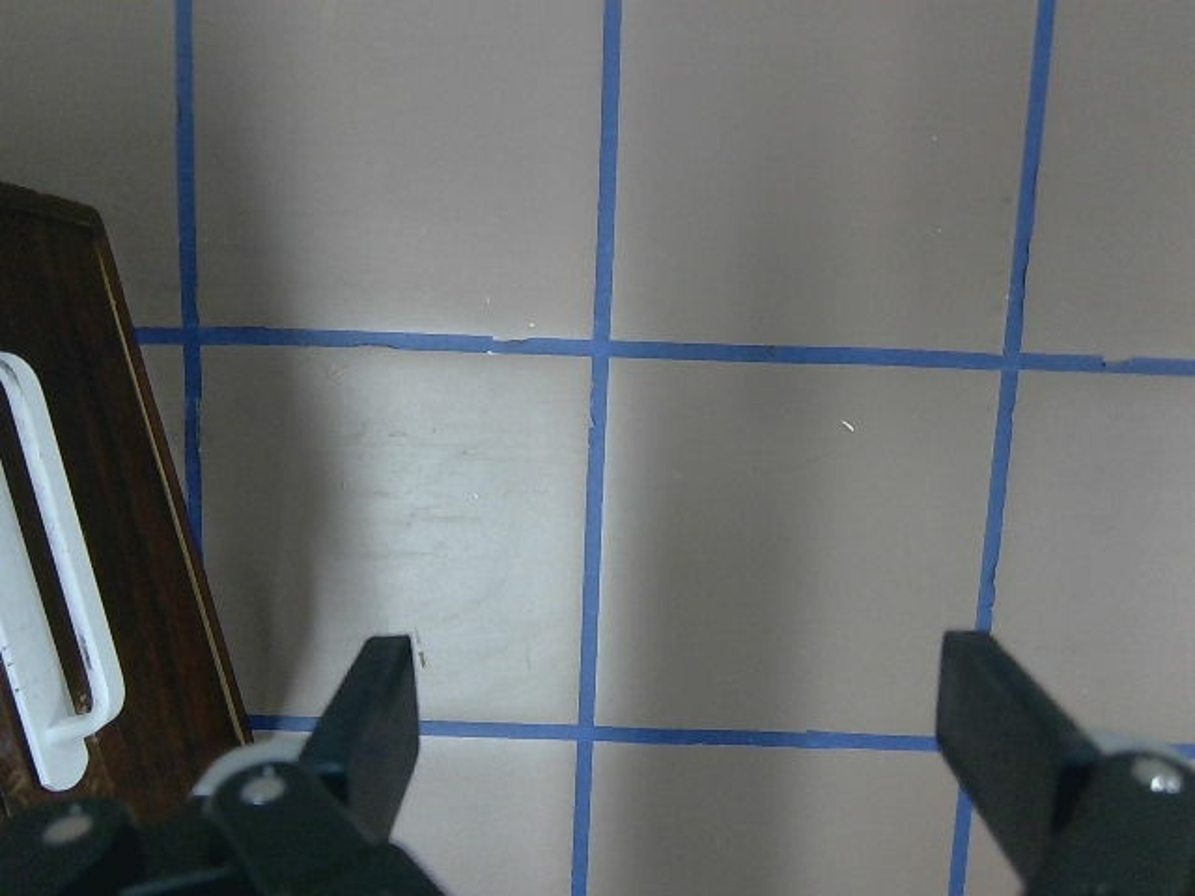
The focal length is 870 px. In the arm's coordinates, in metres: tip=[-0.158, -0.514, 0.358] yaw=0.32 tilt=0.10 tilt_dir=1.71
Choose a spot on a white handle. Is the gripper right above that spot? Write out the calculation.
White handle: at (56, 732)
Spot straight below the gripper: (636, 445)
Error right in the picture ≈ -0.240 m
Error up in the picture ≈ -0.096 m
Picture right, in the arm's axes = (cos(yaw), sin(yaw)) = (cos(0.32), sin(0.32)) = (0.949, 0.315)
Picture up, in the arm's axes = (-sin(yaw), cos(yaw)) = (-0.315, 0.949)
Move = error right × picture right + error up × picture up = -0.240 × (0.949, 0.315) + (-0.096) × (-0.315, 0.949) = (-0.198, -0.167) m
Target = tip + move = (-0.158, -0.514) + (-0.198, -0.167) = (-0.356, -0.681) m
Distance to move = √((-0.198)² + (-0.167)²) = 0.259 m
Lined up (within 0.02 m)? 0.259 ≥ 0.02, so no
